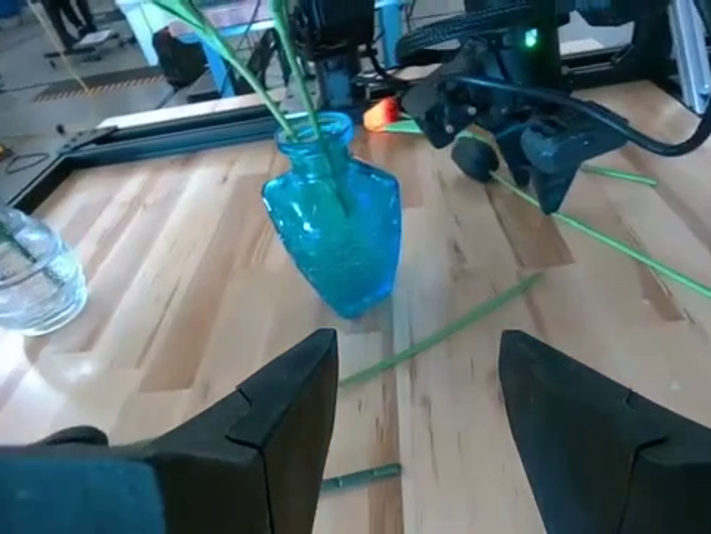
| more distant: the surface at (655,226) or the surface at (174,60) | surface at (174,60) |
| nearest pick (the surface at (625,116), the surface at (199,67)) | surface at (625,116) |
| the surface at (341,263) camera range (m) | 0.30 |
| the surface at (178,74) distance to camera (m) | 3.70 |
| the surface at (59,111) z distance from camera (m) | 3.98 |
